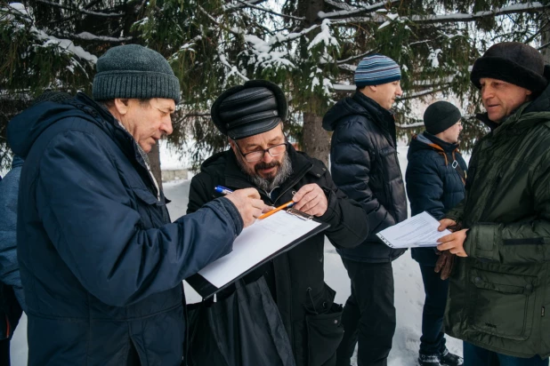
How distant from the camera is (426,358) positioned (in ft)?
10.2

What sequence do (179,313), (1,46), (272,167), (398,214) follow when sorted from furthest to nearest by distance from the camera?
1. (1,46)
2. (398,214)
3. (272,167)
4. (179,313)

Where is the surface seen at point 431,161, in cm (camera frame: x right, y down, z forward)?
(122, -17, 303)

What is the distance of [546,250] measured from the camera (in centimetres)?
173

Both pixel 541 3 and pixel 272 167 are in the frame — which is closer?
pixel 272 167

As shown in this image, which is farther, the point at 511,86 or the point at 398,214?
the point at 398,214

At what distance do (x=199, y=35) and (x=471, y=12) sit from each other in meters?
3.31

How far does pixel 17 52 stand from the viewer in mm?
3951

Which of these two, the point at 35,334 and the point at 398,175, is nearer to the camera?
the point at 35,334

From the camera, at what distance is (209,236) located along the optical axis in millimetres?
1244

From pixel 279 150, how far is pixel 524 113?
47.0 inches

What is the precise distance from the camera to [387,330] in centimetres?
264

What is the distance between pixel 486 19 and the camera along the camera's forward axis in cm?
478

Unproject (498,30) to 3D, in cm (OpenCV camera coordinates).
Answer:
(288, -196, 499)

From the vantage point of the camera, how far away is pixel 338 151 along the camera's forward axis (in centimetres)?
280

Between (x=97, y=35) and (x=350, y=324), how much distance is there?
15.5ft

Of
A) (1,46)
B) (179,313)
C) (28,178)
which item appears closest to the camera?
(28,178)

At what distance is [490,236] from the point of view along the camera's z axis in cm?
183

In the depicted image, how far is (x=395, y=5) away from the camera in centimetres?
465

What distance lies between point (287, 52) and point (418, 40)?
1.94 metres

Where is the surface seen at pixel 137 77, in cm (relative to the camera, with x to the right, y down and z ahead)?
(-50, -39, 142)

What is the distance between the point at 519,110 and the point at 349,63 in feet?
12.7

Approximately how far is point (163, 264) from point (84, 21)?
17.2 feet
